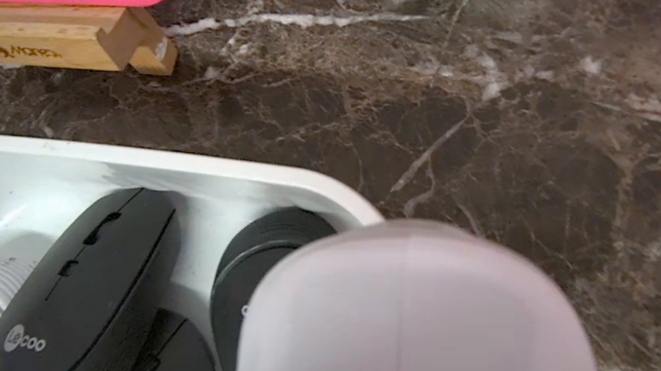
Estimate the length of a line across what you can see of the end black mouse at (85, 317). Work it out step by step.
Actual span ≈ 5.3 cm
Edges: (23, 285), (141, 347)
Apparent span = √((141 - 23)² + (347 - 285)²) = 133 px
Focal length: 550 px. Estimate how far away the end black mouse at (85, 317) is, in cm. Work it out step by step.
Depth = focal length × actual span / apparent span = 550 × 5.3 / 133 = 21.9 cm
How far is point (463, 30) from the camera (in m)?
0.25
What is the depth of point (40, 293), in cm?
21.1
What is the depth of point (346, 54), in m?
0.26
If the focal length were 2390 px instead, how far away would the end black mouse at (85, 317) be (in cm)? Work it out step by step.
Depth = focal length × actual span / apparent span = 2390 × 5.3 / 133 = 95.2 cm
